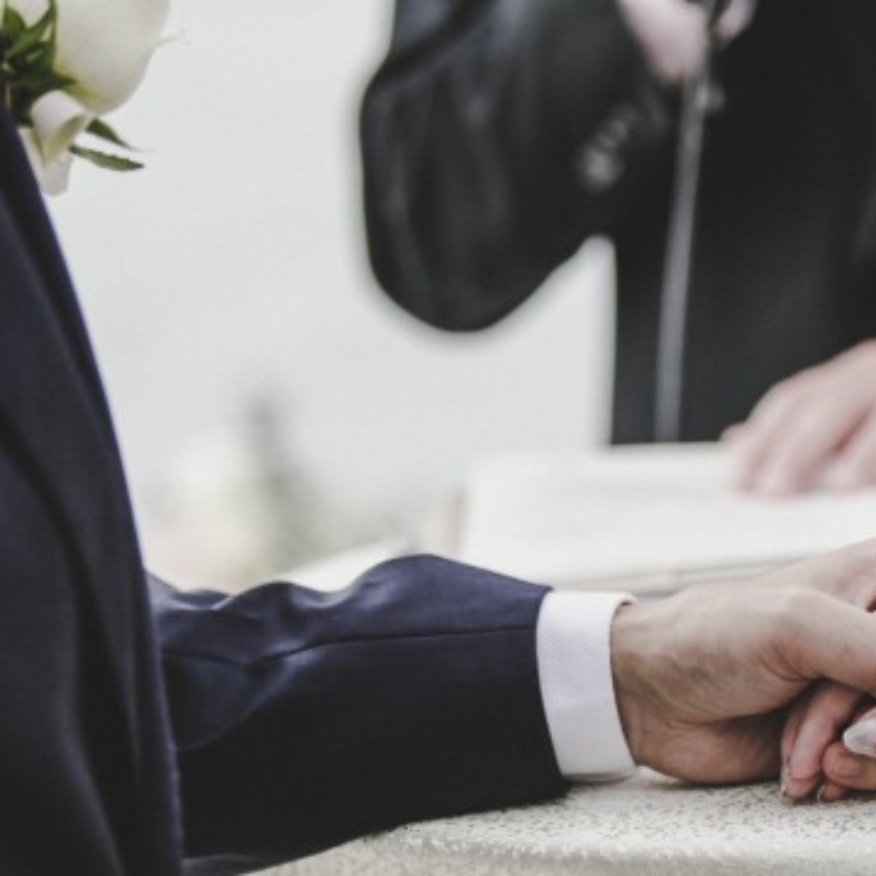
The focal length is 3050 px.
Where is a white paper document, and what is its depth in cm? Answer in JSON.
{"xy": [738, 528], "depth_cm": 142.7}
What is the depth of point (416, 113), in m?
1.88
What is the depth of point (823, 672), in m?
1.21
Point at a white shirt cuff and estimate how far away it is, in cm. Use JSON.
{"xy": [581, 684], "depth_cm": 124.9}
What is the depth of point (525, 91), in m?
1.79
